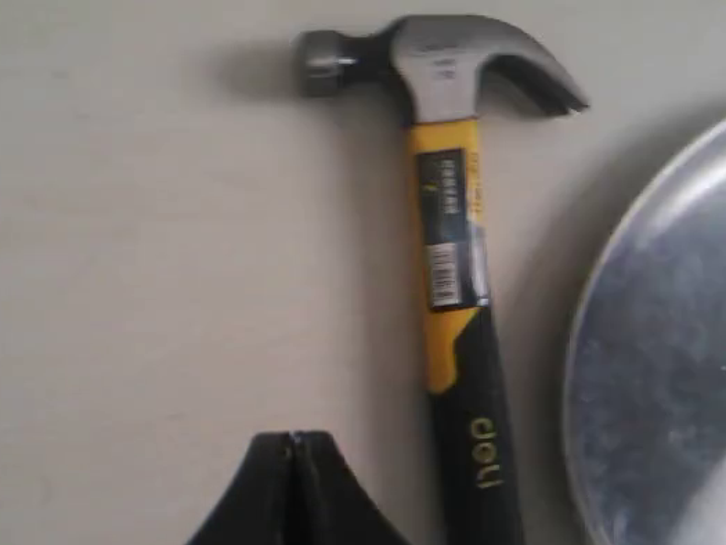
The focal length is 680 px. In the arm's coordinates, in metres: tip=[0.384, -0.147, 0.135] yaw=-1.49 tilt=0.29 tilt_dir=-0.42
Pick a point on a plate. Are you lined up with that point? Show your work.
Plate: at (663, 417)
Going straight down, the gripper lands at: (235, 337)
Error right in the image ≈ 0.183 m
Error up in the image ≈ -0.036 m
Image right, in the arm's axes = (cos(yaw), sin(yaw)) = (cos(-1.49), sin(-1.49)) = (0.081, -0.997)
Image up, in the arm's axes = (-sin(yaw), cos(yaw)) = (0.997, 0.081)
Move = error right * image right + error up * image up = 0.183 * (0.081, -0.997) + (-0.036) * (0.997, 0.081) = (-0.021, -0.185) m
Goal = tip + move = (0.384, -0.147) + (-0.021, -0.185) = (0.363, -0.332) m
Distance to move = sqrt((-0.021)^2 + (-0.185)^2) = 0.186 m
Lined up (within 0.02 m)? 0.186 >= 0.02, so no
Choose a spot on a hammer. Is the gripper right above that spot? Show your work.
Hammer: at (462, 277)
Going straight down, the gripper lands at: (235, 337)
Error right in the image ≈ 0.083 m
Error up in the image ≈ 0.026 m
Image right, in the arm's axes = (cos(yaw), sin(yaw)) = (cos(-1.49), sin(-1.49)) = (0.081, -0.997)
Image up, in the arm's axes = (-sin(yaw), cos(yaw)) = (0.997, 0.081)
Move = error right * image right + error up * image up = 0.083 * (0.081, -0.997) + 0.026 * (0.997, 0.081) = (0.033, -0.081) m
Goal = tip + move = (0.384, -0.147) + (0.033, -0.081) = (0.417, -0.228) m
Distance to move = sqrt(0.033^2 + (-0.081)^2) = 0.087 m
Lined up (within 0.02 m)? 0.087 >= 0.02, so no
